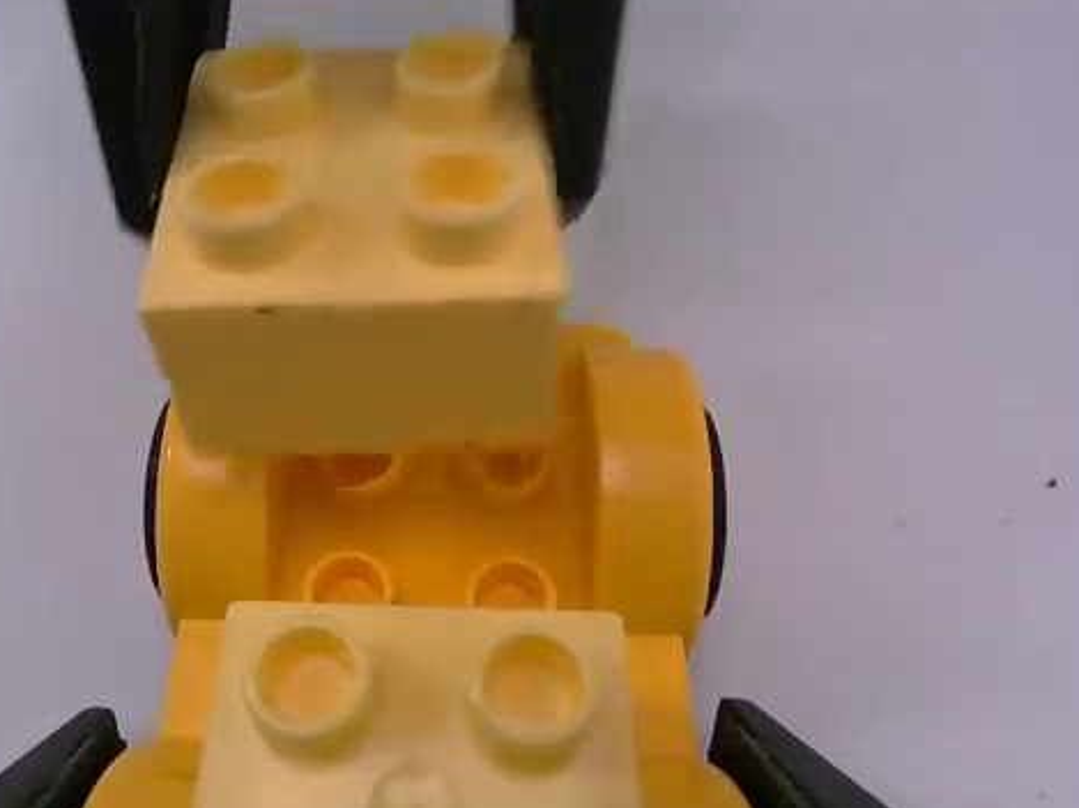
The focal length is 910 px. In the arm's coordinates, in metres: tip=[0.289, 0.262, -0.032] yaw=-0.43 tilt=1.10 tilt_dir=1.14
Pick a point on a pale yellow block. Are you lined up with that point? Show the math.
Pale yellow block: pixel (417, 797)
Spot straight below the gripper: (419, 758)
Gap right in the image: about 0.000 m
Gap up in the image: about -0.011 m
Image right, in the arm's axes = (cos(yaw), sin(yaw)) = (cos(-0.43), sin(-0.43)) = (0.909, -0.417)
Image up, in the arm's axes = (-sin(yaw), cos(yaw)) = (0.417, 0.909)
Move = gap right * image right + gap up * image up = 0.000 * (0.909, -0.417) + (-0.011) * (0.417, 0.909) = (-0.005, -0.010) m
New position = tip + move = (0.289, 0.262) + (-0.005, -0.010) = (0.284, 0.252) m
Length of the move = sqrt((-0.005)^2 + (-0.010)^2) = 0.011 m
Lined up (within 0.02 m)? 0.011 < 0.02, so yes
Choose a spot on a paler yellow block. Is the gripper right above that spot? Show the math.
Paler yellow block: pixel (355, 279)
Spot straight below the gripper: (419, 758)
Gap right in the image: about -0.005 m
Gap up in the image: about 0.021 m
Image right, in the arm's axes = (cos(yaw), sin(yaw)) = (cos(-0.43), sin(-0.43)) = (0.909, -0.417)
Image up, in the arm's axes = (-sin(yaw), cos(yaw)) = (0.417, 0.909)
Move = gap right * image right + gap up * image up = -0.005 * (0.909, -0.417) + 0.021 * (0.417, 0.909) = (0.004, 0.021) m
New position = tip + move = (0.289, 0.262) + (0.004, 0.021) = (0.293, 0.283) m
Length of the move = sqrt(0.004^2 + 0.021^2) = 0.021 m
Lined up (within 0.02 m)? 0.021 >= 0.02, so no
